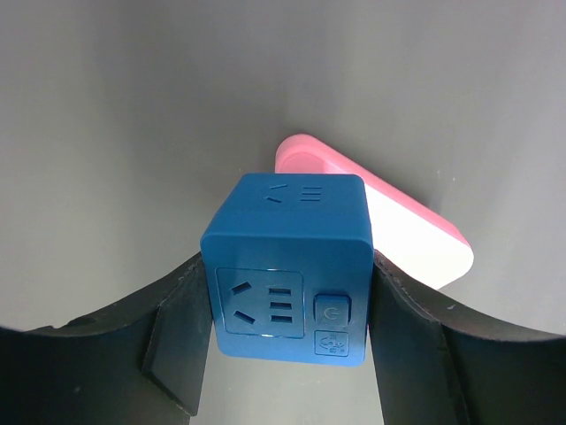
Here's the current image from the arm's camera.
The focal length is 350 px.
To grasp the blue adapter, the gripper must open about 5.6 cm.
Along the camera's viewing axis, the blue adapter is 11.2 cm out.
